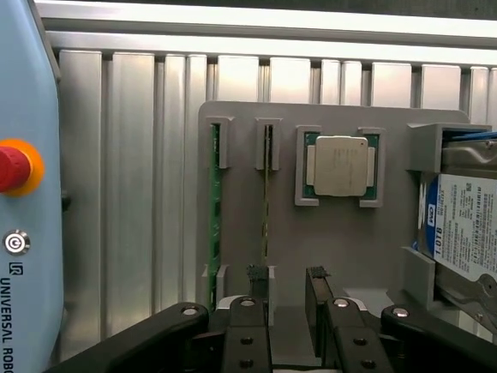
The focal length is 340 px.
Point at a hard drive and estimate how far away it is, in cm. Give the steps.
Pixel: (482, 216)
Endpoints: (483, 134), (483, 325)
Span in pixels = 325 - 134 = 191 px
Actual span ≈ 10.5 cm
Distance = focal length × actual span / span in pixels = 340 × 10.5 / 191 = 18.7 cm
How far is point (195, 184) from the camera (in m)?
0.260
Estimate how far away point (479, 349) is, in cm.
8.2
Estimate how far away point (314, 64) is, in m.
0.265
